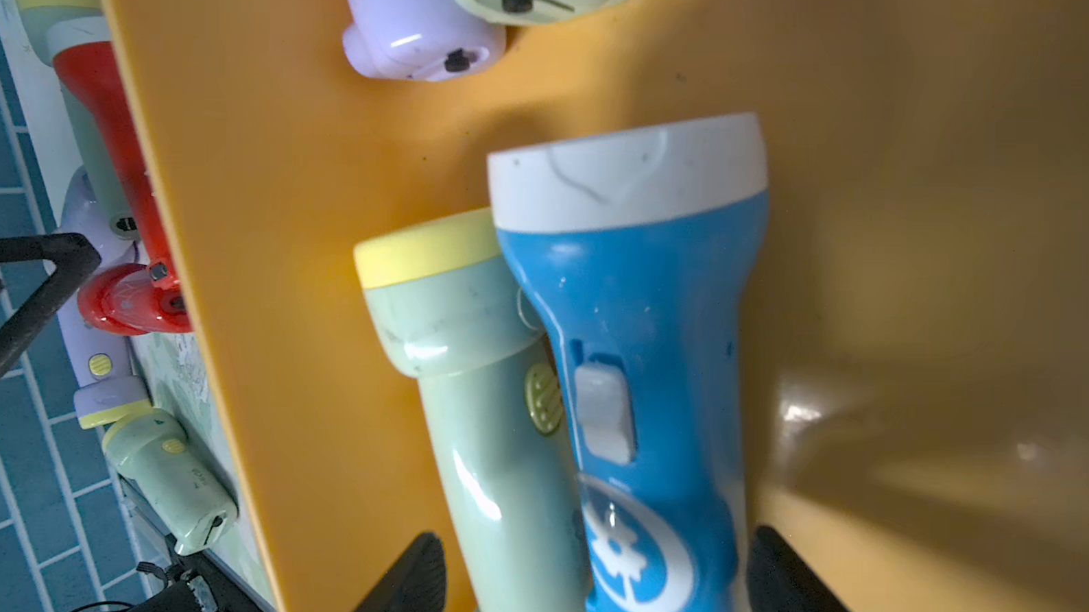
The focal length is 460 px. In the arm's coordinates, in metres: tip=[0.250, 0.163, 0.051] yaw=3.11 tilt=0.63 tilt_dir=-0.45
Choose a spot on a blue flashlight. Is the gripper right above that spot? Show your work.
Blue flashlight: pixel (639, 357)
Spot straight below the gripper: (588, 546)
Gap right in the image: about 0.013 m
Gap up in the image: about 0.042 m
Image right, in the arm's axes = (cos(yaw), sin(yaw)) = (cos(3.11), sin(3.11)) = (-1.000, 0.032)
Image up, in the arm's axes = (-sin(yaw), cos(yaw)) = (-0.032, -1.000)
Move = gap right * image right + gap up * image up = 0.013 * (-1.000, 0.032) + 0.042 * (-0.032, -1.000) = (-0.014, -0.042) m
Goal = tip + move = (0.250, 0.163) + (-0.014, -0.042) = (0.236, 0.121) m
Distance to move = sqrt((-0.014)^2 + (-0.042)^2) = 0.044 m
Lined up (within 0.02 m)? 0.044 >= 0.02, so no
